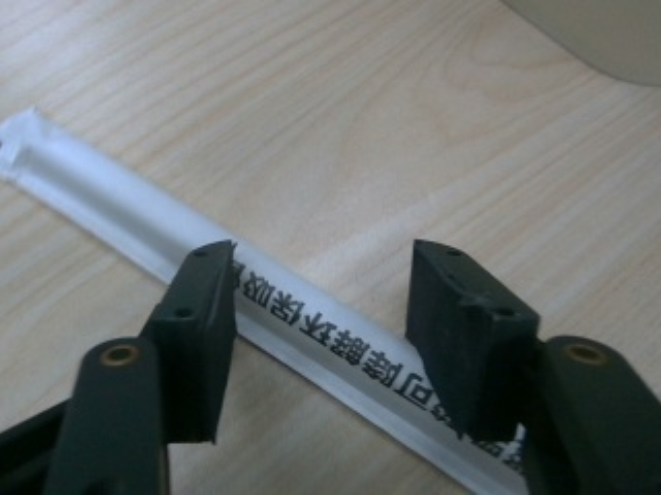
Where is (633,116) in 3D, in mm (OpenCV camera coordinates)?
(89, -39, 141)

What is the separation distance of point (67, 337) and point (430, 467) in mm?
94

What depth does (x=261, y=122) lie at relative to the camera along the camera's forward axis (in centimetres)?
13.6

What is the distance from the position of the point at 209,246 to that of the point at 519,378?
0.062 m

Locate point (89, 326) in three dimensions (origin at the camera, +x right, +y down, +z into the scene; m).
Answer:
(-0.062, 0.021, 0.110)

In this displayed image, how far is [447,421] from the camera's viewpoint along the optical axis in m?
0.102

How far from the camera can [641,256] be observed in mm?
124

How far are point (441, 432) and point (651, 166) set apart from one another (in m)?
0.097

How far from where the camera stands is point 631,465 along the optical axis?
51mm

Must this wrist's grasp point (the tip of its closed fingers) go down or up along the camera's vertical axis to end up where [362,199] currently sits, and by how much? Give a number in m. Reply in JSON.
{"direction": "up", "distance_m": 0.021}

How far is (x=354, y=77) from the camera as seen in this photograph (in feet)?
0.472

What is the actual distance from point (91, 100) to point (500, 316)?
5.34 inches

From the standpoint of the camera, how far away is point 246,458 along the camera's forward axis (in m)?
0.101

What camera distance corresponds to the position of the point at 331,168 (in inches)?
5.15

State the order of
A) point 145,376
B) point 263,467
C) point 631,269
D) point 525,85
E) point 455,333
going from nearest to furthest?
point 145,376 → point 455,333 → point 263,467 → point 631,269 → point 525,85

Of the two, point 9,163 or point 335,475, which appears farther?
point 9,163

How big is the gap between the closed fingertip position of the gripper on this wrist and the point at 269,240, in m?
0.020

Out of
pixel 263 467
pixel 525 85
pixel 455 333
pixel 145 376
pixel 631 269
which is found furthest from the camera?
pixel 525 85

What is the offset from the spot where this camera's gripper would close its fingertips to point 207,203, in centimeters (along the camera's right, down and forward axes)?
(-3.4, -2.0, 1.1)

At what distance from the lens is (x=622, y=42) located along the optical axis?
0.470 feet

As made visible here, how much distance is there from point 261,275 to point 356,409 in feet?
0.128

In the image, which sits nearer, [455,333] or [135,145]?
[455,333]

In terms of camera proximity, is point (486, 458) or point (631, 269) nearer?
point (486, 458)

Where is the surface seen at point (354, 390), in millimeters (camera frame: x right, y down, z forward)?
(5, 34, 107)

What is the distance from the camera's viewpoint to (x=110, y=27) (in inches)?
5.90

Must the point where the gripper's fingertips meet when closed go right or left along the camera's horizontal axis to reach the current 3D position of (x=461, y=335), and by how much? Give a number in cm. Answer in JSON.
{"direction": "right", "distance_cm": 2.3}

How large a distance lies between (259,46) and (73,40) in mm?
65
